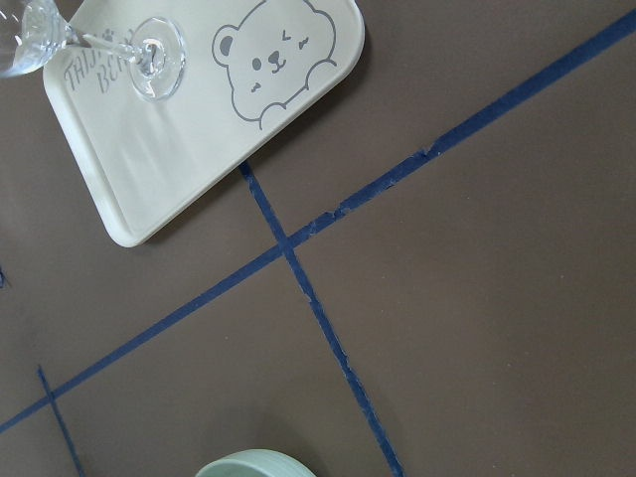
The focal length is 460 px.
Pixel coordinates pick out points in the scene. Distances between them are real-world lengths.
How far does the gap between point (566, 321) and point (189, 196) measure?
299mm

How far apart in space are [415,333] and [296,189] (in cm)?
13.7

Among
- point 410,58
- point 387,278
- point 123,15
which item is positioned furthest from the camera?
point 123,15

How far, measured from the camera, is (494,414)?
0.30 metres

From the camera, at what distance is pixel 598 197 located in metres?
0.26

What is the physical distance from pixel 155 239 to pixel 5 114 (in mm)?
273

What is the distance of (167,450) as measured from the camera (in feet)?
1.51

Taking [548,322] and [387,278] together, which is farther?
[387,278]

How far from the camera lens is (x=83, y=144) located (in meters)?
0.46

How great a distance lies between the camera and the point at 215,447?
16.78 inches

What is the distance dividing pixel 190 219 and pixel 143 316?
0.12 meters

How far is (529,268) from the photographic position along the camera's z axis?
279 millimetres

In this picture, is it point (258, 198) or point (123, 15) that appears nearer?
point (258, 198)

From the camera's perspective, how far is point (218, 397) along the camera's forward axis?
0.42 metres

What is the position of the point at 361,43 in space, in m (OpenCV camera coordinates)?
(0.028, -0.129, 0.305)

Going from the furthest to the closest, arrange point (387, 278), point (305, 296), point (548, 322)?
1. point (305, 296)
2. point (387, 278)
3. point (548, 322)

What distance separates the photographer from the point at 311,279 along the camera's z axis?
13.96 inches

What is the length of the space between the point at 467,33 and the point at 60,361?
1.771ft

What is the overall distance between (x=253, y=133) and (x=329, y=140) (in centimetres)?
6.7

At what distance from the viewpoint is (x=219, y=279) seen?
401 millimetres

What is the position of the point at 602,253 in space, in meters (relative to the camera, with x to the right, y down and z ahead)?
(0.160, 0.010, 0.259)

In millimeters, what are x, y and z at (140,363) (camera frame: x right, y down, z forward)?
(-181, 128, 465)

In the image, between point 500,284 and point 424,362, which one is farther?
point 424,362
